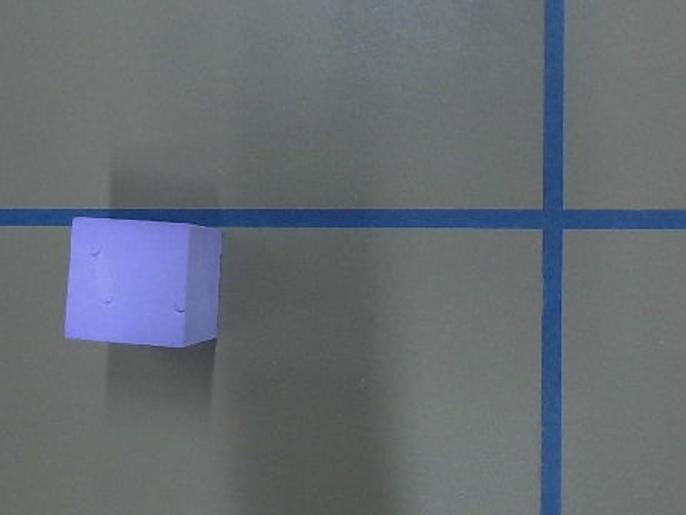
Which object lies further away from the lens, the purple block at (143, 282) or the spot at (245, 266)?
Given the purple block at (143, 282) and the spot at (245, 266), the farther one from the lens is the spot at (245, 266).
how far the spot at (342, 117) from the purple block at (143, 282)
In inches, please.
The actual distance between the spot at (342, 117) and the purple block at (143, 282) is close to 5.6 in.
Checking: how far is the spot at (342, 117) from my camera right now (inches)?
From the viewpoint of this photo, the spot at (342, 117) is 15.6 in away.
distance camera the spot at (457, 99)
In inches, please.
The depth of the spot at (457, 99) is 15.4 in.
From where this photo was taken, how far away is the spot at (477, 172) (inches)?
The z-distance from the camera to the spot at (477, 172) is 15.3 in.
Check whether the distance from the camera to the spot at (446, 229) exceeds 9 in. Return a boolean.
True
